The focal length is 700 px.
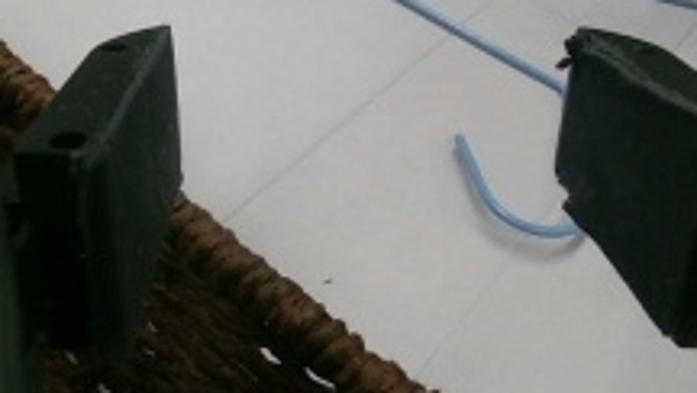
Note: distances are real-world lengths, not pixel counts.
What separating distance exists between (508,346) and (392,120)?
11.2 centimetres

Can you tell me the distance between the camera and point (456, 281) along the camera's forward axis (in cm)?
27.1

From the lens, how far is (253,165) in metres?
0.290

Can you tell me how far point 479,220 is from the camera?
29.0 centimetres

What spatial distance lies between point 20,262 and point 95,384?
16.8cm

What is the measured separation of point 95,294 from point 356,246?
195mm

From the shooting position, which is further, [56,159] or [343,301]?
[343,301]

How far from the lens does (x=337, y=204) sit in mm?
284

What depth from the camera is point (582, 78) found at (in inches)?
4.13

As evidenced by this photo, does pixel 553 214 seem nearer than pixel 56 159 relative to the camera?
No

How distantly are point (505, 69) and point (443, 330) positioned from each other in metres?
0.149

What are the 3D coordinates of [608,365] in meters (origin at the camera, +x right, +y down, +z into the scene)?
(0.093, 0.060, 0.259)

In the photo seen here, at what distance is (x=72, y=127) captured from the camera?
0.263 feet

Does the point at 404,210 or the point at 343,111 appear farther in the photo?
the point at 343,111

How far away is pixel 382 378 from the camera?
0.388ft

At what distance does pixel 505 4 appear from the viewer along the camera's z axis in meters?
0.380

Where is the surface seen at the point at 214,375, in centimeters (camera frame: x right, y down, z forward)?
(-3.0, 3.9, 15.6)

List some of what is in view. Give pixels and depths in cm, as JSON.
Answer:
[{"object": "wicker basket", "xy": [288, 288], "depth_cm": 12.6}]
